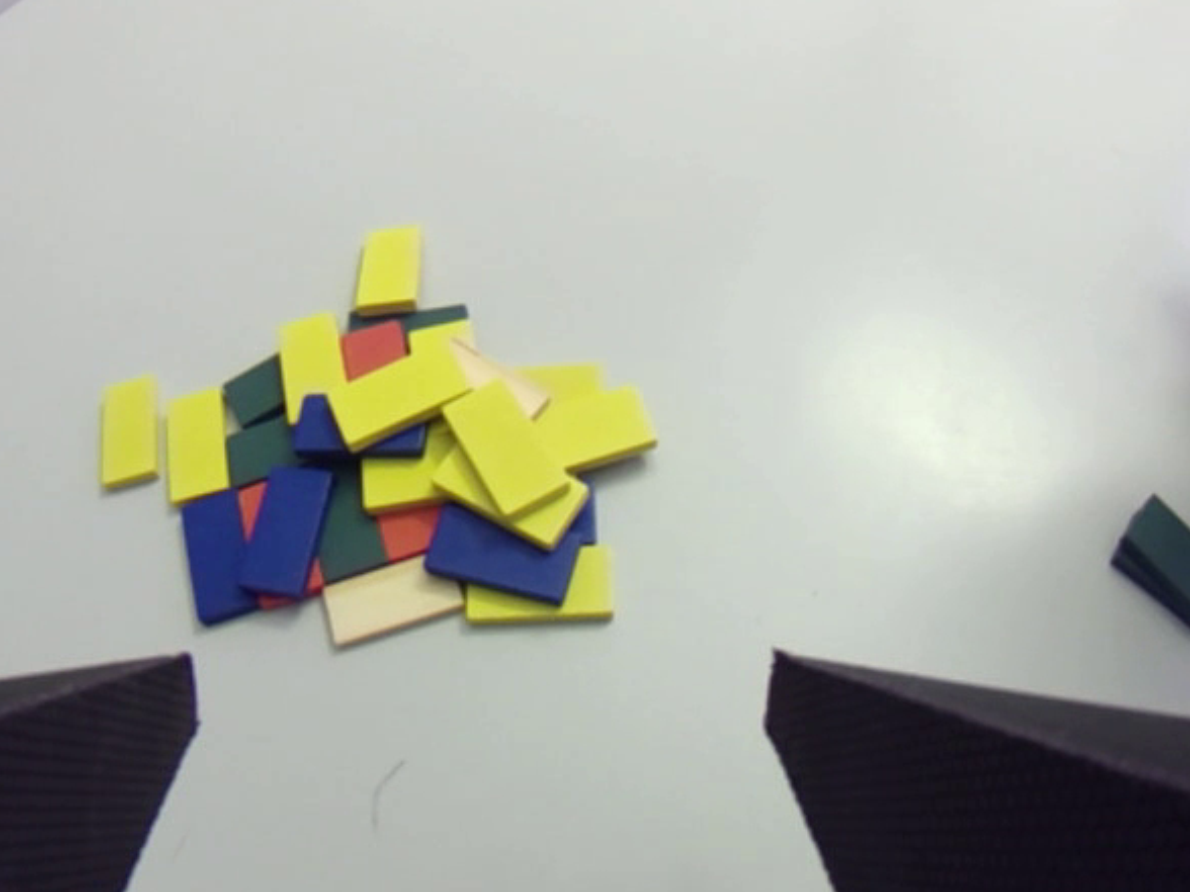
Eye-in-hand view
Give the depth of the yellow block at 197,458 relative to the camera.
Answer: 30.2 centimeters
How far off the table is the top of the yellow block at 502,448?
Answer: 2.4 centimeters
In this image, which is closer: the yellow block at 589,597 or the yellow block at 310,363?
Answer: The yellow block at 589,597
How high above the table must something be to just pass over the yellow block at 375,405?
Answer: 2.4 centimeters
